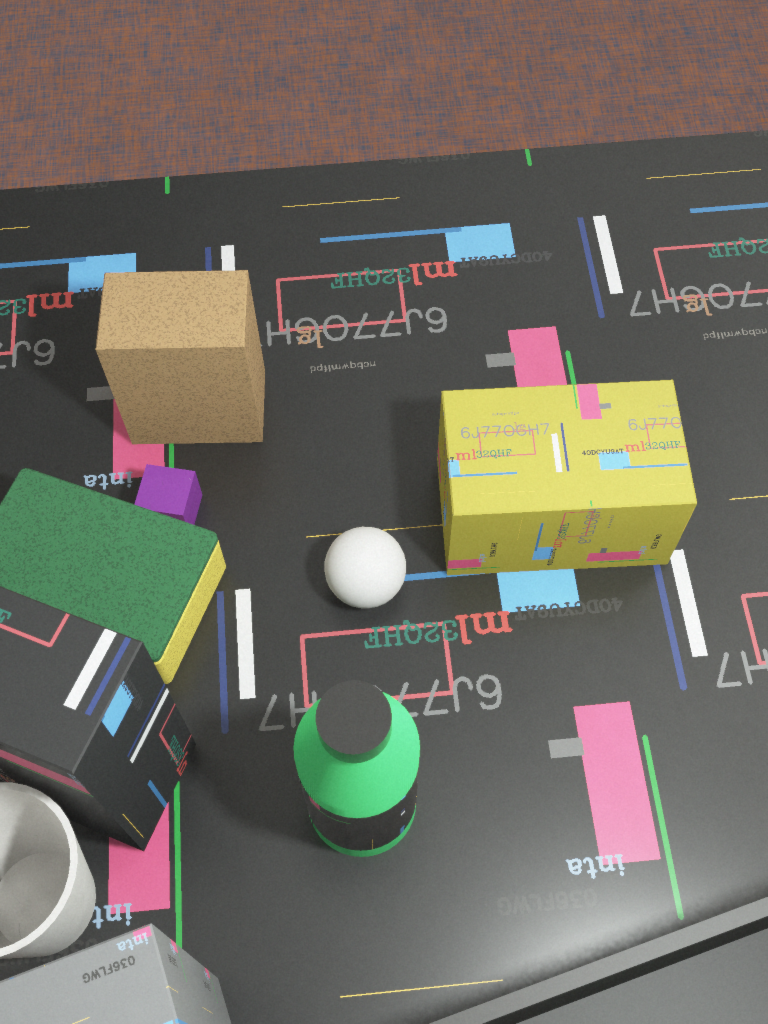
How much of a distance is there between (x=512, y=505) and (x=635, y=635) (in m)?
0.108

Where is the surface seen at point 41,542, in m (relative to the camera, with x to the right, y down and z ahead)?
(-0.176, 0.016, 0.611)

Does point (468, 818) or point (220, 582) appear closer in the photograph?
point (468, 818)

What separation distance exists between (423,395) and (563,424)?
11.9 centimetres

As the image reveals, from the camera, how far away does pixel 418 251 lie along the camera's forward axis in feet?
2.447

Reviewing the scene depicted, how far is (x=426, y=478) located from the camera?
67.2 centimetres

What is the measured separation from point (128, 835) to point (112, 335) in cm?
24.5

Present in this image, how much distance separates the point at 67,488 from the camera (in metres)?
0.625

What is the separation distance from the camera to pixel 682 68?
169.8cm

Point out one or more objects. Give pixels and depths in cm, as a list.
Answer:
- sponge [109,562]: 60.6 cm

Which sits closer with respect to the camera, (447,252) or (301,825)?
(301,825)

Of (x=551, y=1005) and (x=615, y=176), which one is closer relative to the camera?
(x=551, y=1005)

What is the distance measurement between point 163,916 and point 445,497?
9.80 inches

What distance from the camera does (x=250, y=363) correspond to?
626mm

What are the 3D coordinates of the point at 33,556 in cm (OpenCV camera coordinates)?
(-17.9, 2.3, 60.8)

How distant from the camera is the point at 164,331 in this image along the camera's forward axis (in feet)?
1.976

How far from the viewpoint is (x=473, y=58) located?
1.710 meters

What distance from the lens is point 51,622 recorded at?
0.477m
